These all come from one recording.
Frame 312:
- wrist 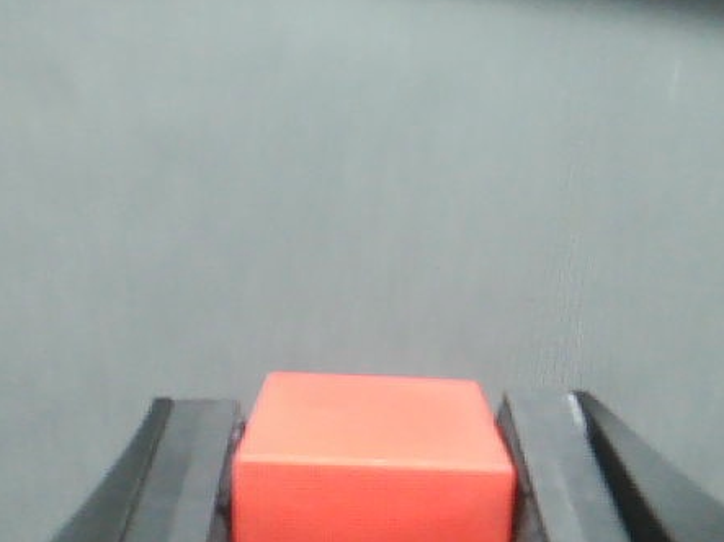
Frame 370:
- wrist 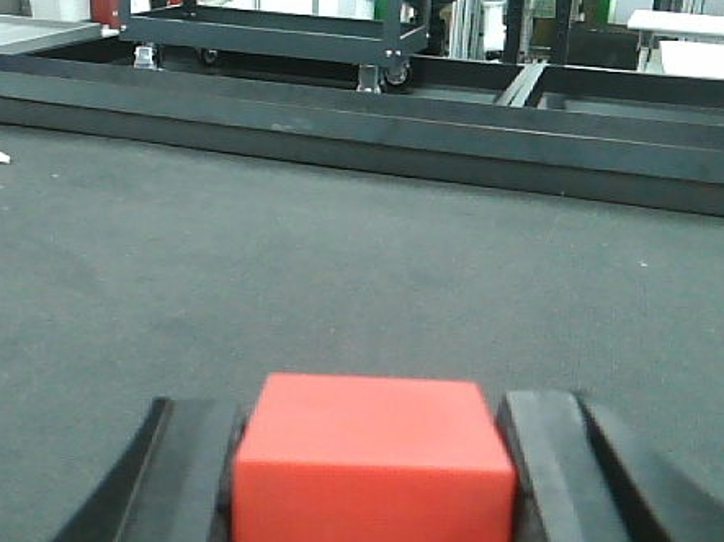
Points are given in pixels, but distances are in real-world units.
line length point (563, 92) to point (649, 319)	1167 millimetres
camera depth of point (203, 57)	1974 millimetres
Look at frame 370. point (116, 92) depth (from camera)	1119 millimetres
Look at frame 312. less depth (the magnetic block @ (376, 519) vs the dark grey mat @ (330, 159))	the magnetic block
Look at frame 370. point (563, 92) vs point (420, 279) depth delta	1004 millimetres
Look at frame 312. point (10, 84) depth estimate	667 millimetres
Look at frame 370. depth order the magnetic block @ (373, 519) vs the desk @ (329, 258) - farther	the desk
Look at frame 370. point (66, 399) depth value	577 millimetres
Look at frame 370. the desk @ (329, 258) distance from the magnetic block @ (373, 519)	713 millimetres
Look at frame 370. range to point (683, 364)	645 millimetres
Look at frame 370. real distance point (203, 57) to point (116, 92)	900 millimetres
